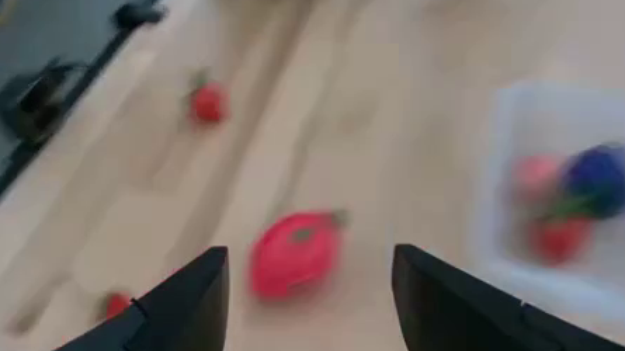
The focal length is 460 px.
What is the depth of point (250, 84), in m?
0.439
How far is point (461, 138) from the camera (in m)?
0.381
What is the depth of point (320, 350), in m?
0.285
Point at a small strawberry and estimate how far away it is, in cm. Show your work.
Location: (209, 97)
Endpoints: (208, 79), (208, 121)
Size in pixels = 121 - 79 = 42 px
Physical size ~ 3.8 cm
Distance from the camera = focal length * physical size / size in pixels = 460 * 3.8 / 42 = 41.6 cm
